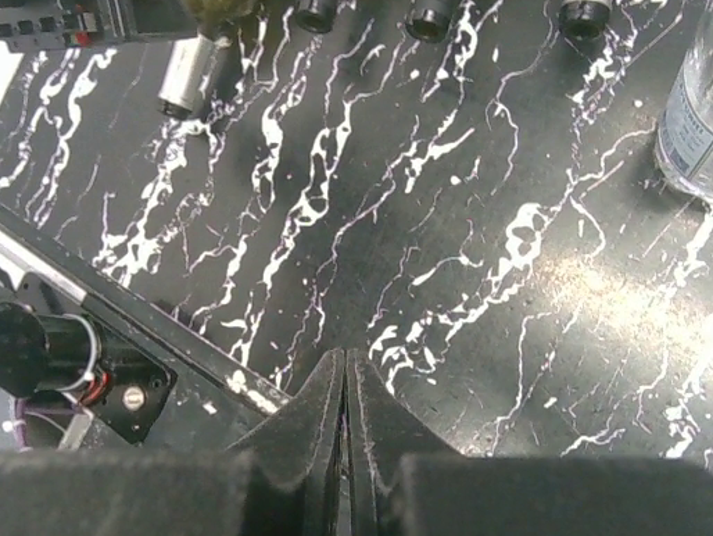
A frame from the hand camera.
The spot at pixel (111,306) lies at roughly 48 centimeters from the camera.
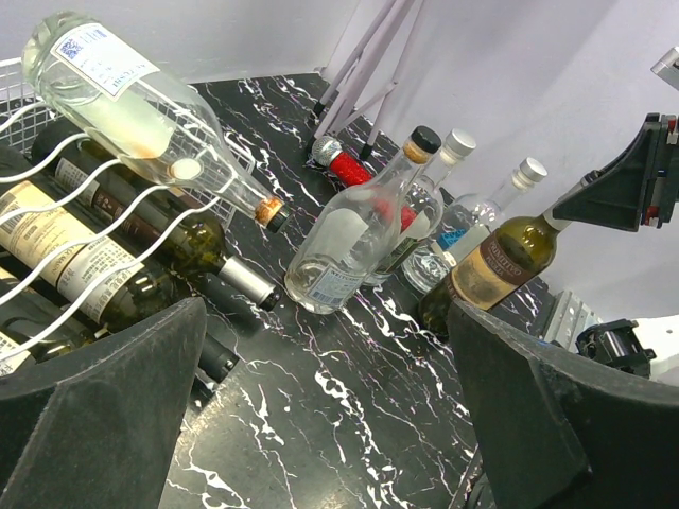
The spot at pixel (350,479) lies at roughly 41 centimeters from the camera.
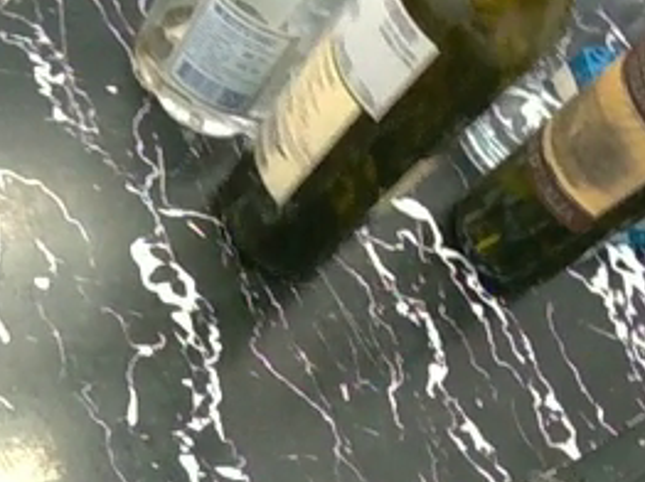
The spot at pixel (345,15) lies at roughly 41 centimeters from the camera.
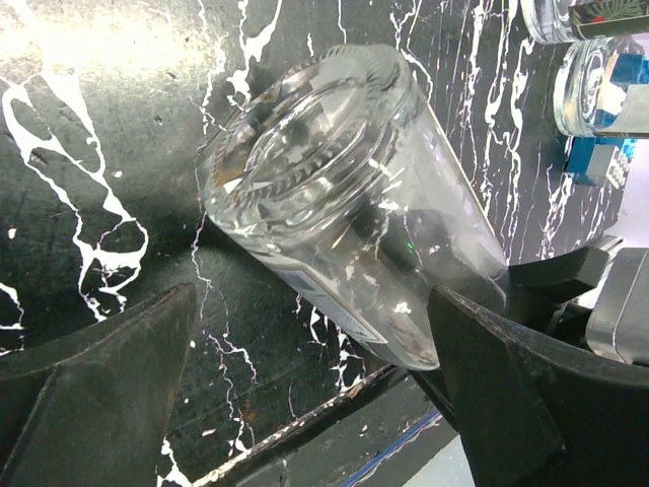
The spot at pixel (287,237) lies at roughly 13 centimeters from the camera.
